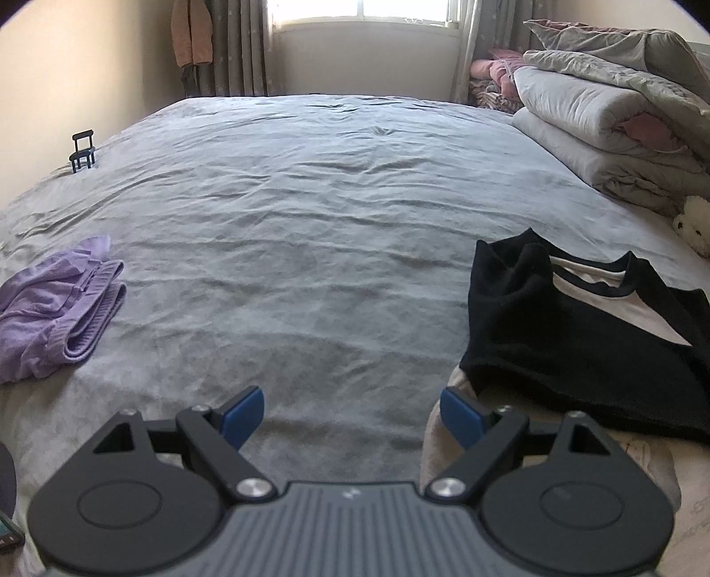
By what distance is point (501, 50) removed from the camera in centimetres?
144.6

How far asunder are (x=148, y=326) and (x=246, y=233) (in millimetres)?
140

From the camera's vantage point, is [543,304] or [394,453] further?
[543,304]

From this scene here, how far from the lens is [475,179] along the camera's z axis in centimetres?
45.4

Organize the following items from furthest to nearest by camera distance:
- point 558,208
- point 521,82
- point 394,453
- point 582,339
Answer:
point 521,82 > point 558,208 > point 582,339 > point 394,453

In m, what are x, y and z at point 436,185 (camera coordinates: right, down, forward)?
(0.118, -0.173, 0.421)

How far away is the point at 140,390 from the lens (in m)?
0.180

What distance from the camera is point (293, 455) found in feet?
0.520

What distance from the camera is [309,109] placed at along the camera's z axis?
2.898ft

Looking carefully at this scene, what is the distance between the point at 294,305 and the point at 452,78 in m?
2.344

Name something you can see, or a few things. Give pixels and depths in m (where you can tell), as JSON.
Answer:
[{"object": "folded purple garment", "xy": [58, 310]}, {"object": "white plush toy", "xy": [692, 226]}, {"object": "grey bed sheet", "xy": [310, 199], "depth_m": 0.372}, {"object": "beige garment", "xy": [437, 448], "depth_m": 0.157}, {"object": "small black stand", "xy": [83, 150]}]

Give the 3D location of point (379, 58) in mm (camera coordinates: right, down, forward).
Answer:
(201, -1733, 1774)

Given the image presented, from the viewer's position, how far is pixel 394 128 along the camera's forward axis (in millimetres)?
676

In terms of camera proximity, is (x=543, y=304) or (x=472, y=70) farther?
(x=472, y=70)

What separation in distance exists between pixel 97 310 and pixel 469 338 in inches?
11.55

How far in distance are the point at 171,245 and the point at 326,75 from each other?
2.249 metres

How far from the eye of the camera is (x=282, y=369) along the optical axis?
0.651 feet

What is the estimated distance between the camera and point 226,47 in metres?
1.655
